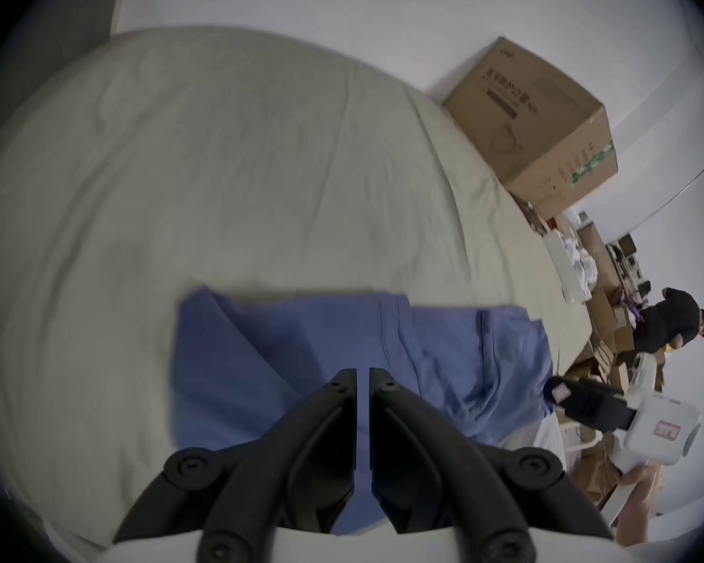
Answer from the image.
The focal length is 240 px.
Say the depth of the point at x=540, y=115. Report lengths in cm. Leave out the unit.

50.0

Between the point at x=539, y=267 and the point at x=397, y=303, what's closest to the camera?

point at x=397, y=303

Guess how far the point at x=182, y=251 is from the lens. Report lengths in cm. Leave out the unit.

15.6

